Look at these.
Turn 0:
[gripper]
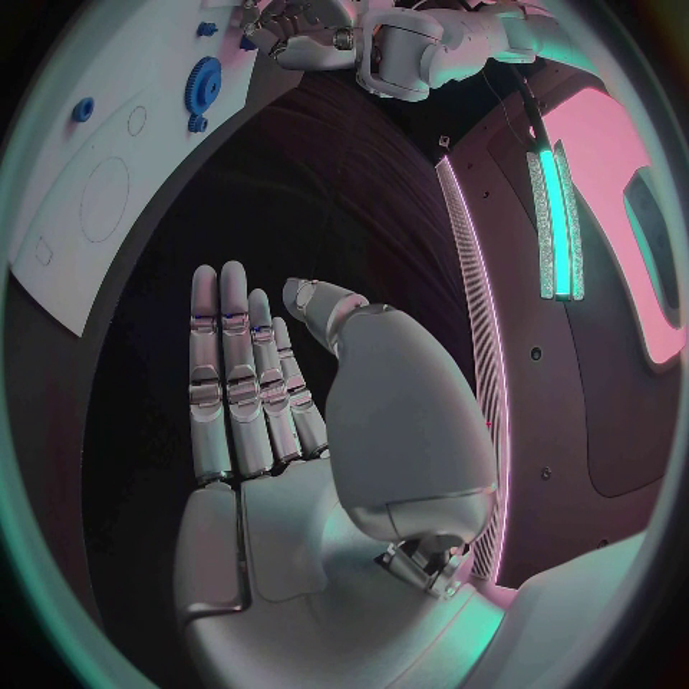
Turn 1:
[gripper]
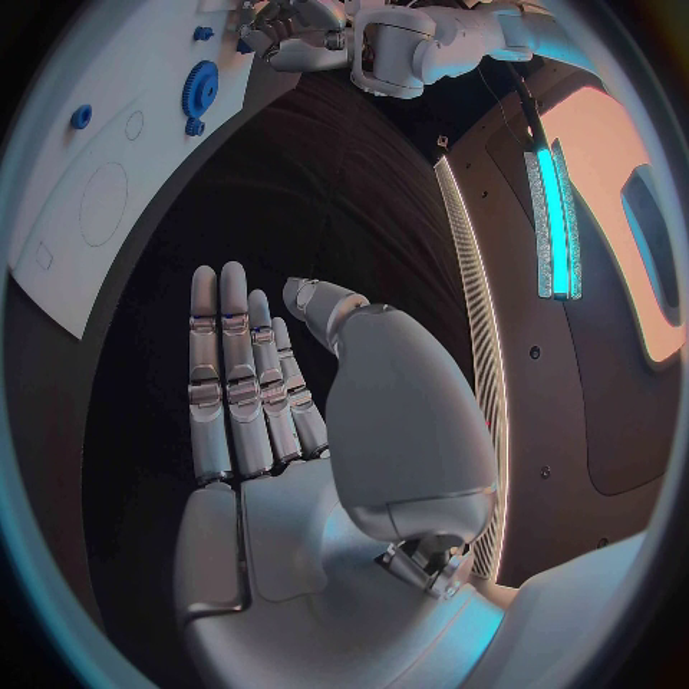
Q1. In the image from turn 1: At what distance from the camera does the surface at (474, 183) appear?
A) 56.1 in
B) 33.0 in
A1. A

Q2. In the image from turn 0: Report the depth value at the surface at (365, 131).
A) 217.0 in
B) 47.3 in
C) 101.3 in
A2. B

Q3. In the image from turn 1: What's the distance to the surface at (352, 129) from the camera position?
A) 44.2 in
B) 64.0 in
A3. A

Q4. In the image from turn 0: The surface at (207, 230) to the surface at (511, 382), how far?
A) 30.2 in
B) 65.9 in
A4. B

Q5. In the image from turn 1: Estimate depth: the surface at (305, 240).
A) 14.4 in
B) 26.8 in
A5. B

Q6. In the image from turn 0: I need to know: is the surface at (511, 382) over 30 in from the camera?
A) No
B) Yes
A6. B

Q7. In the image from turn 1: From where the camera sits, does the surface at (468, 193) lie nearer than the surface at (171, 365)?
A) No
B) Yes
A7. A

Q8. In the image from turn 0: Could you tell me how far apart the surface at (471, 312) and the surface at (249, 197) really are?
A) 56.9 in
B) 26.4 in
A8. A

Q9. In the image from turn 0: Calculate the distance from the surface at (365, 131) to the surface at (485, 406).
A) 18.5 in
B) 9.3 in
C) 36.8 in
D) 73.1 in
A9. D

